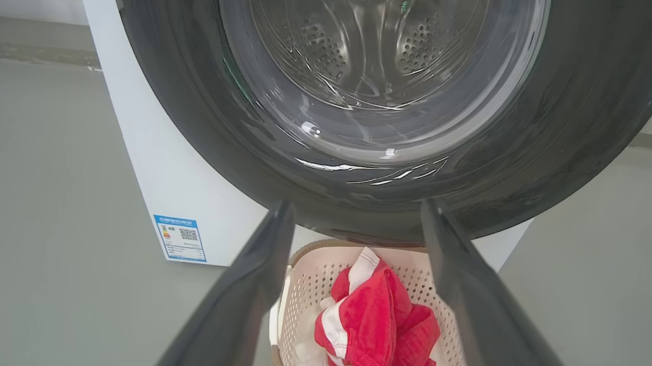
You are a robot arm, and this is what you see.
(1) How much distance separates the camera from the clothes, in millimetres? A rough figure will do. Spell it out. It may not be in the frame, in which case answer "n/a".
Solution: four hundred forty-four millimetres
